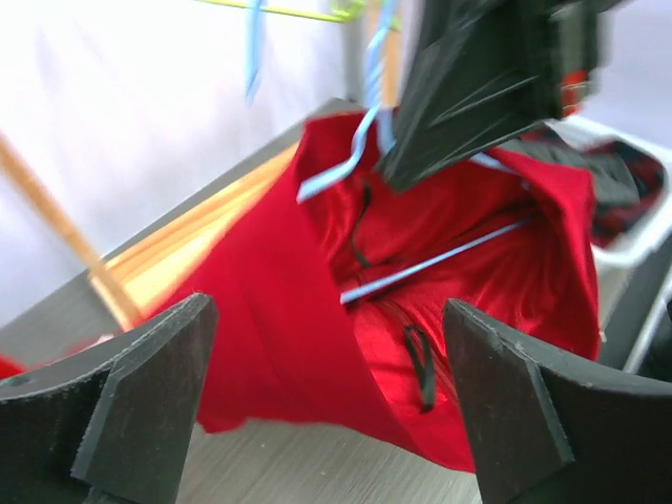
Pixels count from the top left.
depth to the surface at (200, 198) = 79.3 centimetres
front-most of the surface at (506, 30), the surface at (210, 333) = the surface at (210, 333)
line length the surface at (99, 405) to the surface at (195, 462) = 48.8 centimetres
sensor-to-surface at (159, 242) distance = 67.6 centimetres
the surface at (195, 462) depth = 49.0 centimetres
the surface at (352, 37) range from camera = 90.0 centimetres
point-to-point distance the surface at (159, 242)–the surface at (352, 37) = 60.4 centimetres
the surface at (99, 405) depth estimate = 7.4 centimetres
